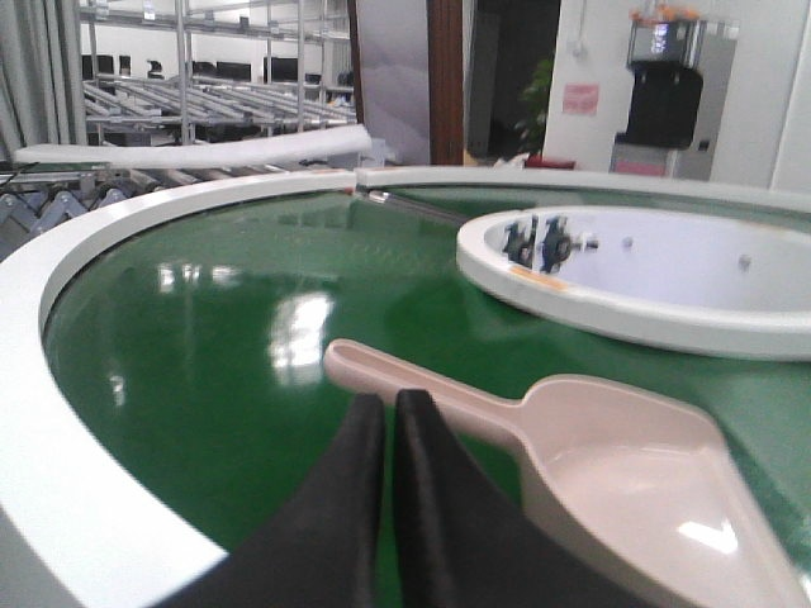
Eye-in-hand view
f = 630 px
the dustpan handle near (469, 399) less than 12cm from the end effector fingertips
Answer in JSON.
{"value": false}
